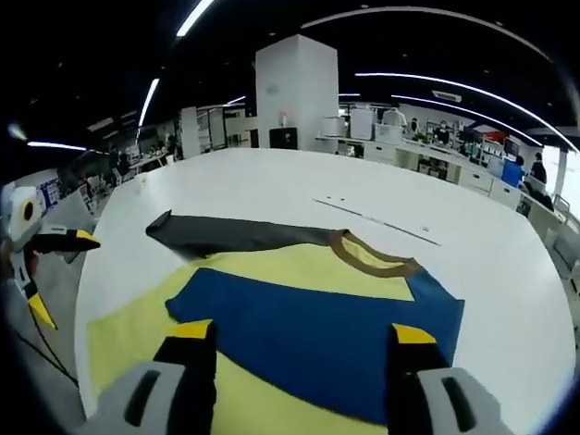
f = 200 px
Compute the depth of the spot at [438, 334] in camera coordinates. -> about 12.7cm
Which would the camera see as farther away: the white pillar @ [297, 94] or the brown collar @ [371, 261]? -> the white pillar
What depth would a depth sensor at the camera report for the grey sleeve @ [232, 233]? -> about 32.7cm
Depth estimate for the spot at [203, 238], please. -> about 31.4cm
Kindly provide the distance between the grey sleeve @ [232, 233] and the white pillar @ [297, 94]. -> about 272.4cm
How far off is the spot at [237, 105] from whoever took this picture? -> about 554.4cm
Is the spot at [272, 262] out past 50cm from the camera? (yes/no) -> no
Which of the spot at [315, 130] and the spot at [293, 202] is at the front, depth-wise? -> the spot at [293, 202]
